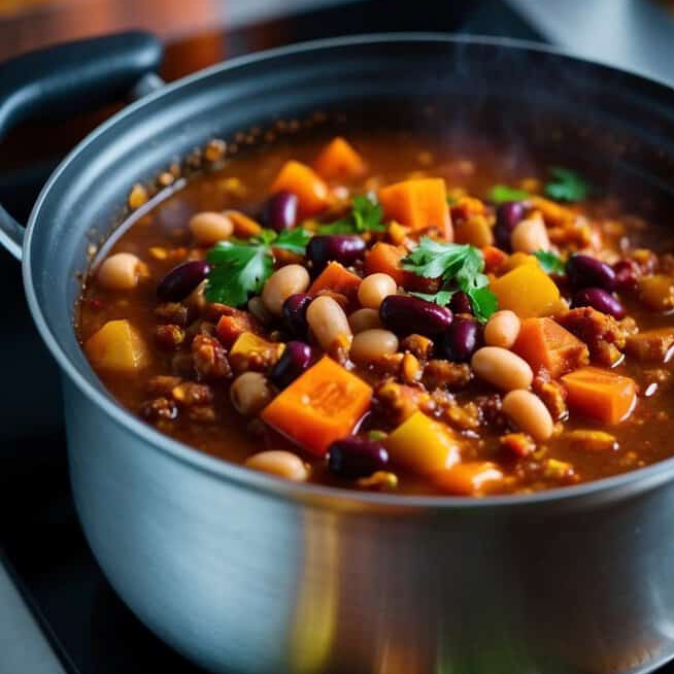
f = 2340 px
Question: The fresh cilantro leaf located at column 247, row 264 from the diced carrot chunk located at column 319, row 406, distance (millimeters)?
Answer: 70

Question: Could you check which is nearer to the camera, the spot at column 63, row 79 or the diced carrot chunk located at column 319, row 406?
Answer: diced carrot chunk located at column 319, row 406

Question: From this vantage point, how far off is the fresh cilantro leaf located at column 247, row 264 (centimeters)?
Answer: 71.3

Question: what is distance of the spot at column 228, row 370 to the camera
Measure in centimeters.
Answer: 68.6

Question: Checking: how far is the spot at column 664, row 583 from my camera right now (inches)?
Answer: 24.4

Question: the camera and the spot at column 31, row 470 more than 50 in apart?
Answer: No

